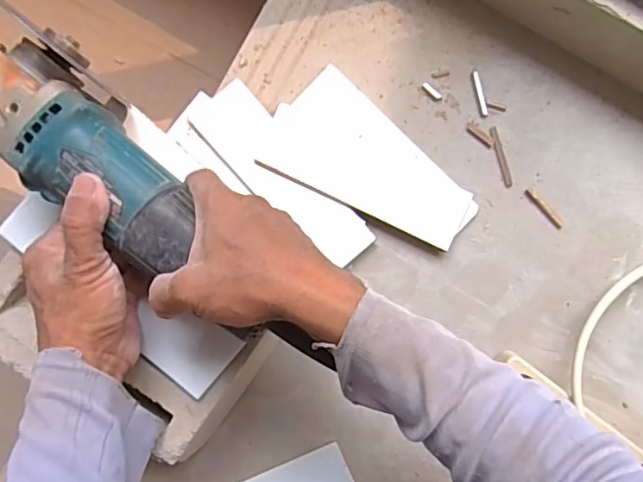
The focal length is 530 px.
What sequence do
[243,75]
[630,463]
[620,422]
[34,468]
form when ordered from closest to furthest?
[630,463]
[34,468]
[620,422]
[243,75]

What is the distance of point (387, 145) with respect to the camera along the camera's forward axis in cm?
50.5

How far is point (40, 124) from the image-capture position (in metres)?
0.360

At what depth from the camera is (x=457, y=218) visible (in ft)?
1.584

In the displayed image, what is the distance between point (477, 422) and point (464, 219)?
253 mm

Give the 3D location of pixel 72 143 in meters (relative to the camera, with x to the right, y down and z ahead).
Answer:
(-0.150, -0.058, 0.360)

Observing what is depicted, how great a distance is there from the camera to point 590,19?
43.1cm

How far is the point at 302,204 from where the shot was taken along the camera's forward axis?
50.5 cm

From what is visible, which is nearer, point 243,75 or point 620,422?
point 620,422

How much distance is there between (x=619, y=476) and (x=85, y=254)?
0.329 metres

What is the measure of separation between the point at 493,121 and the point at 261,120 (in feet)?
0.716

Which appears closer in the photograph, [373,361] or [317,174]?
[373,361]

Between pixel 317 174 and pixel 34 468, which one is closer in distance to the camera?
pixel 34 468

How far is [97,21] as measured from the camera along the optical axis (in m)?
0.732

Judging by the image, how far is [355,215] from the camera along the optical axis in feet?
1.646

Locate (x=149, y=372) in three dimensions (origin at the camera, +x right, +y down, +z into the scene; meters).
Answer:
(-0.130, 0.104, 0.423)

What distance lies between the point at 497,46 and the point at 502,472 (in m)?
0.396

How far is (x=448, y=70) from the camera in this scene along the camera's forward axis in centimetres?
50.5

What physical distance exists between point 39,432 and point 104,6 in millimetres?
586

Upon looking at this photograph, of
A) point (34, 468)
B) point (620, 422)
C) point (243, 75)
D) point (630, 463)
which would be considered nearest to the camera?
point (630, 463)

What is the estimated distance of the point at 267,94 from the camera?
0.533 meters

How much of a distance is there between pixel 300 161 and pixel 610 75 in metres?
0.303

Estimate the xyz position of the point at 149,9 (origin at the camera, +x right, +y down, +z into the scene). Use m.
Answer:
(-0.205, -0.283, 0.726)
